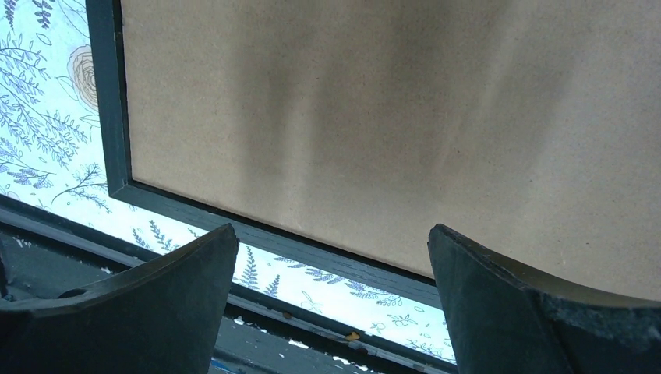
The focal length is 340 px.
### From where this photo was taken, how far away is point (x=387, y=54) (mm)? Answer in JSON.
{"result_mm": 143}

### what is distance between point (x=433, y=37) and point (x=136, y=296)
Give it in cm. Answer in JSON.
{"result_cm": 13.6}

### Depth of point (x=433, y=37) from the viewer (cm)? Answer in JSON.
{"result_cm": 13.7}

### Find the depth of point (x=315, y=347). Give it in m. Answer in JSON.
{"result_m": 0.251}

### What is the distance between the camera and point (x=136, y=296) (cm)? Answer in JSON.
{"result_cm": 7.6}

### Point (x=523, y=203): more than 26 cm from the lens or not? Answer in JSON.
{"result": false}

